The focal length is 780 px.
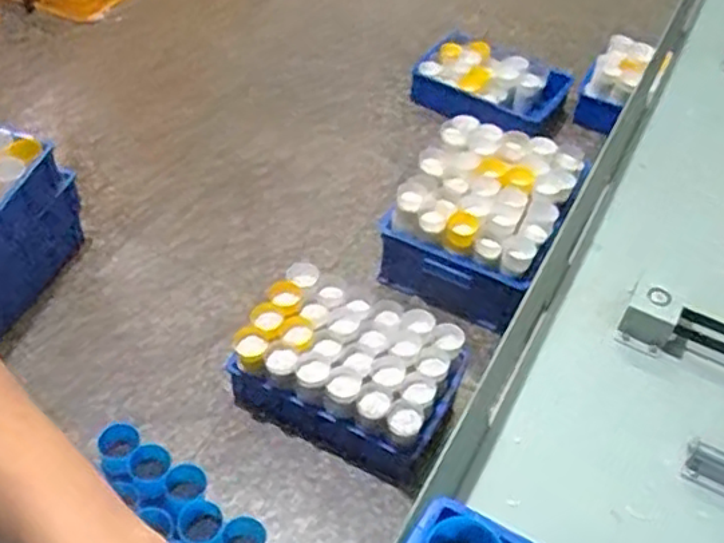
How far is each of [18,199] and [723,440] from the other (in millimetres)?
1244

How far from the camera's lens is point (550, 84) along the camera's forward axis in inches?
79.50

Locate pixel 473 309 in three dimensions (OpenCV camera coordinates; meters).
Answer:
(0.226, 0.078, 1.581)

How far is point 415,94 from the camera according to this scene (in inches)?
80.64

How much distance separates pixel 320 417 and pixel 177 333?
38.4 centimetres

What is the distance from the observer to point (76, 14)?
84.44 inches

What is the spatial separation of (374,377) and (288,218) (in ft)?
1.876

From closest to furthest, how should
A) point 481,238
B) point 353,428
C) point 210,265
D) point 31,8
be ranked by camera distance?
point 353,428
point 481,238
point 210,265
point 31,8

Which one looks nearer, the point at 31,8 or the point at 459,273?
the point at 459,273

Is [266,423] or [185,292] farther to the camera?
[185,292]

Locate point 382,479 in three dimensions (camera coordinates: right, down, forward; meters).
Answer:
(0.036, 0.377, 1.406)

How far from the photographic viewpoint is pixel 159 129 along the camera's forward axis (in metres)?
2.012

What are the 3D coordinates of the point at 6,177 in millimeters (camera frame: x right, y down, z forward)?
(-643, -171, 1402)

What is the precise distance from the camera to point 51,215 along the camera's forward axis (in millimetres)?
1536

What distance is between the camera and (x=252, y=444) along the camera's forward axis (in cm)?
143.0

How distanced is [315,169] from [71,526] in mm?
1676

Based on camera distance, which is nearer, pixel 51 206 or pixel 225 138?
pixel 51 206

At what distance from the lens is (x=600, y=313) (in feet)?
3.204

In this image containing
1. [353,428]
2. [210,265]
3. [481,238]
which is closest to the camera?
[353,428]

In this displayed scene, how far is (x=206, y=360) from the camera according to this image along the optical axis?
5.018 feet

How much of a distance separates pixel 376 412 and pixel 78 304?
0.685 metres

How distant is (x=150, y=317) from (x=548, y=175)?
87.6cm

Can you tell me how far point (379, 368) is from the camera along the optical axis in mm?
1361
